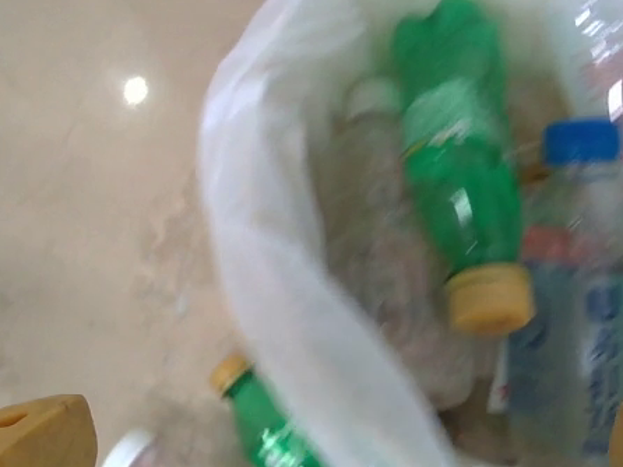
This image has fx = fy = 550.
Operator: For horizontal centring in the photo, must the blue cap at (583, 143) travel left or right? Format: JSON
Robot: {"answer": "left"}
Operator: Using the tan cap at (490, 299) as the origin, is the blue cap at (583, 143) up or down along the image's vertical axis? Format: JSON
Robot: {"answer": "up"}
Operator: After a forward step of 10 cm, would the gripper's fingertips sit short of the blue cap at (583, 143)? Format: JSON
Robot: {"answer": true}
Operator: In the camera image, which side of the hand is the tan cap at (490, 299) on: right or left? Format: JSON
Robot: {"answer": "right"}
